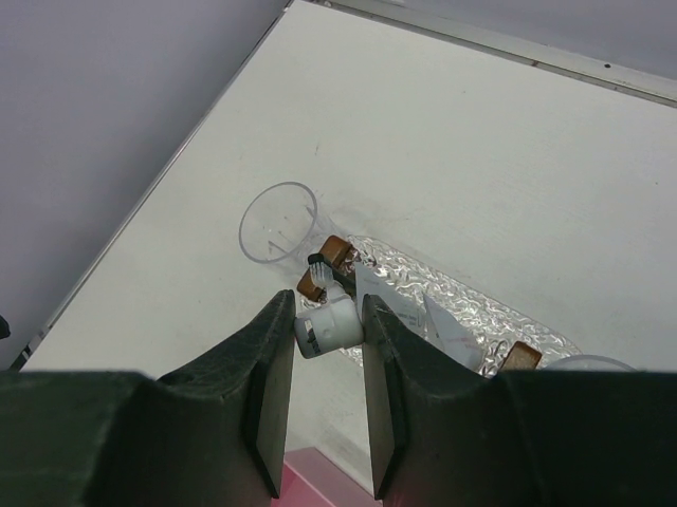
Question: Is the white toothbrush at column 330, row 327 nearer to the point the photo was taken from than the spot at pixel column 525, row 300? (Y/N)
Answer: Y

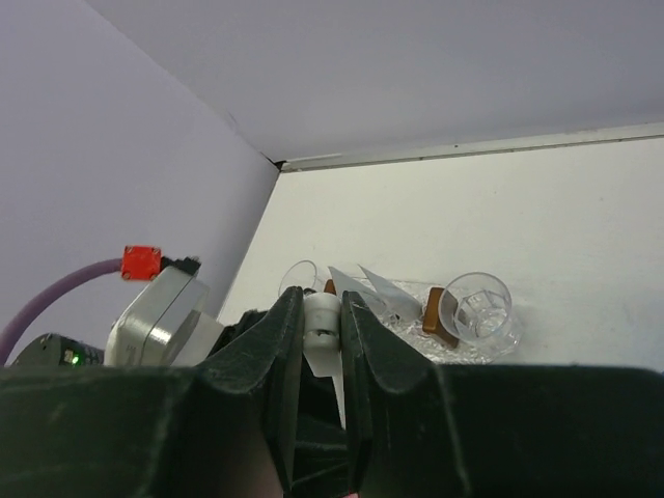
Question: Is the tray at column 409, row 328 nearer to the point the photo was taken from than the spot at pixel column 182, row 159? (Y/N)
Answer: Y

